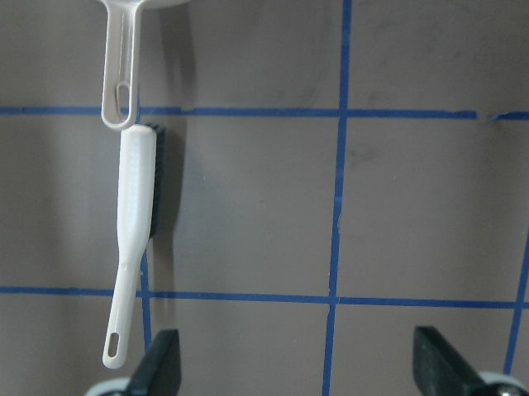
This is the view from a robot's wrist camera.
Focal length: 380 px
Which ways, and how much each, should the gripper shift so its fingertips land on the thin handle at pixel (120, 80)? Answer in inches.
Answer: left 6.4 inches, up 6.2 inches and forward 9.7 inches
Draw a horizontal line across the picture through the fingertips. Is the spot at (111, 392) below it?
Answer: yes
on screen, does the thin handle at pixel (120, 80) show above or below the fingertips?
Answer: above
